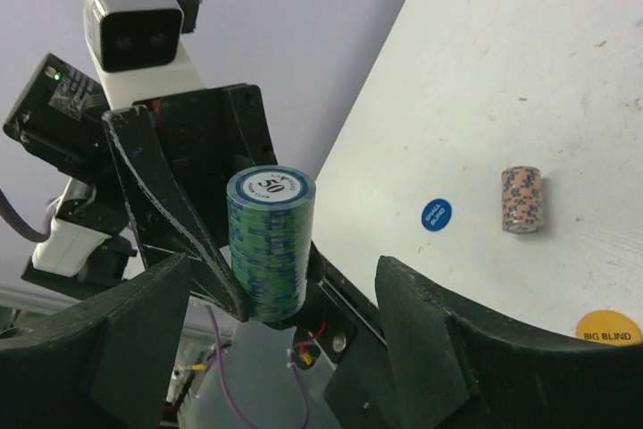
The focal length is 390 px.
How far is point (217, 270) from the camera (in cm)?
18.8
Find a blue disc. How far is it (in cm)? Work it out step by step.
Pixel: (436, 214)
Endpoints: (436, 199), (436, 231)
Size in the image = 231 - 199 = 32 px
Physical size ~ 4.7 cm
Depth = focal length * physical size / size in the image = 390 * 4.7 / 32 = 57.3 cm
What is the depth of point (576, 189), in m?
0.408
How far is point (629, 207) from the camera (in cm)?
36.3
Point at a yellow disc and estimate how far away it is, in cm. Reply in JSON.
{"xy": [606, 326], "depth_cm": 34.4}
